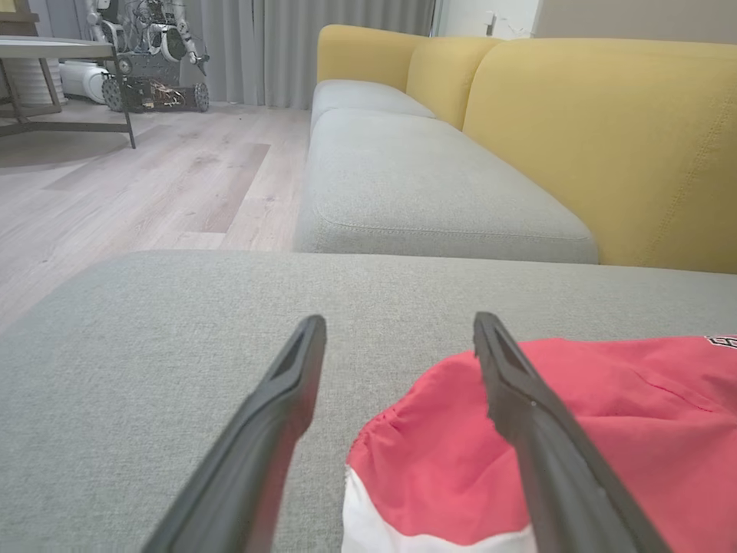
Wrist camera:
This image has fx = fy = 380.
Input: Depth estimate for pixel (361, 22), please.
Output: I'd say 330 cm.
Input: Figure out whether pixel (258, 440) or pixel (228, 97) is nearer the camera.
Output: Pixel (258, 440) is closer to the camera.
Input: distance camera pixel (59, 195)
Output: Depth: 142 cm.
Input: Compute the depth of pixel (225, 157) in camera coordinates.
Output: About 201 cm.
